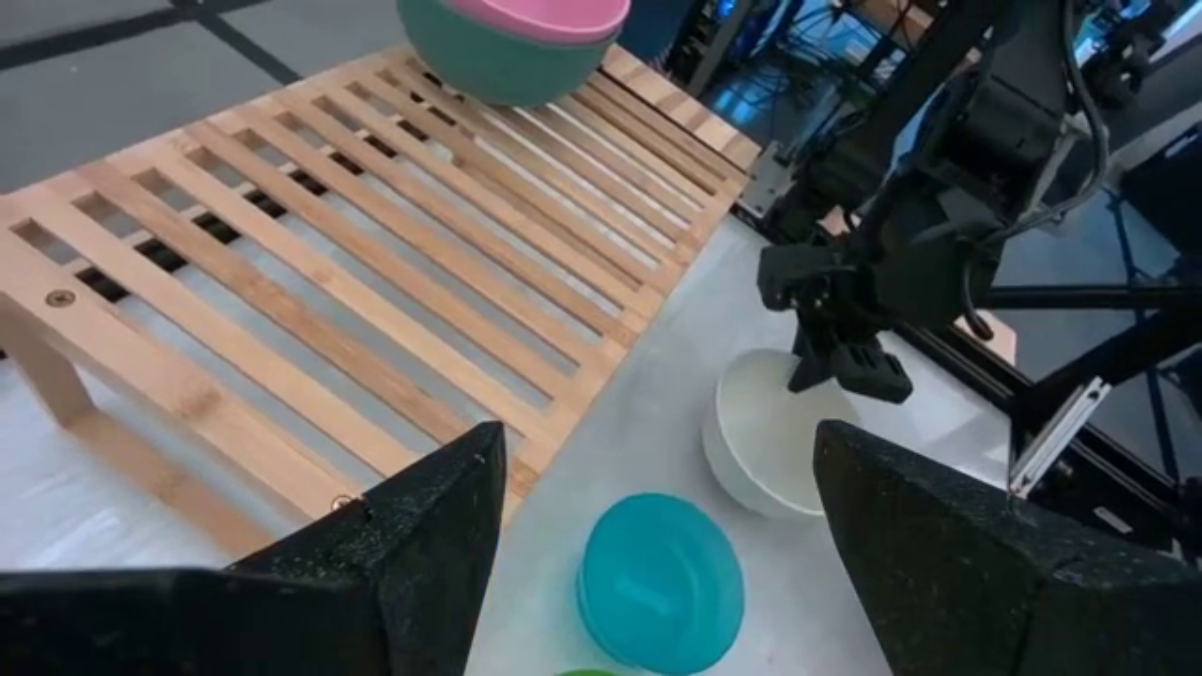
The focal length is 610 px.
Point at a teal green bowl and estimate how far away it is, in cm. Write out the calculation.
Position in the image: (493, 70)
Edge pixels: (412, 41), (589, 76)
Apparent span = sqrt((589 - 412)^2 + (76 - 41)^2) = 180 px
True span ≈ 11.1 cm
Depth = focal length * true span / apparent span = 610 * 11.1 / 180 = 37.6 cm
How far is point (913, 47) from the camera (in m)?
0.58
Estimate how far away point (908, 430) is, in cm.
67.5
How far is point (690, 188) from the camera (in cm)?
45.3
